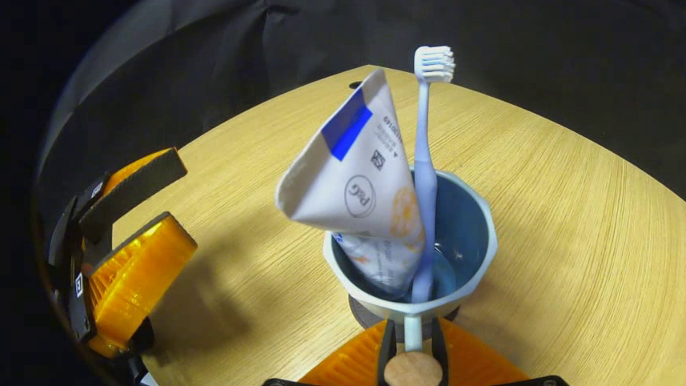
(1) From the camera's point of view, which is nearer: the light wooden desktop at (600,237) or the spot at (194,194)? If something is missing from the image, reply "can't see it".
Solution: The light wooden desktop at (600,237).
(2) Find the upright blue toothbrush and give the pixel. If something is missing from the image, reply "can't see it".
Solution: (423,157)
